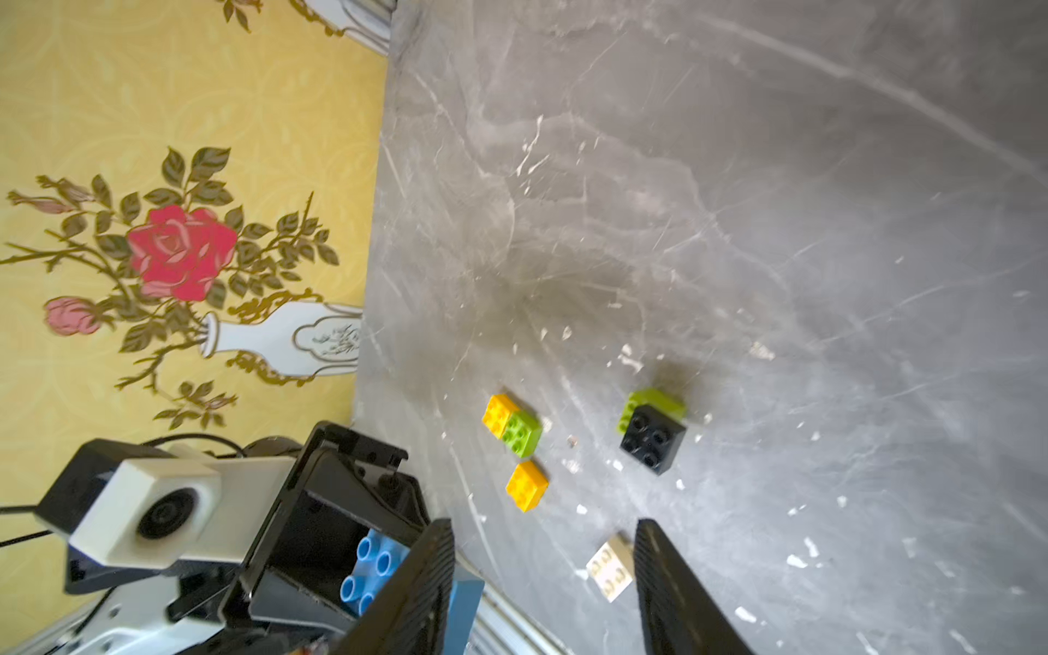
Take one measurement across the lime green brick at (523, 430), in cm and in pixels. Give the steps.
Physical span ≈ 3.8 cm
Opposite edges: (513, 451), (531, 416)
Span in pixels = √((531 - 513)² + (451 - 416)²) = 39 px
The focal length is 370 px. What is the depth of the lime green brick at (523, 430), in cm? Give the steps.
Distance = focal length × physical span / span in pixels = 370 × 3.8 / 39 = 36.1 cm
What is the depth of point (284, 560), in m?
0.176
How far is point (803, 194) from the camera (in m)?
0.248
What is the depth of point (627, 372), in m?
0.322
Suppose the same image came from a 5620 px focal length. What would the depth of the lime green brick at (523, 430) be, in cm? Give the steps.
Distance = focal length × physical span / span in pixels = 5620 × 3.8 / 39 = 547.6 cm
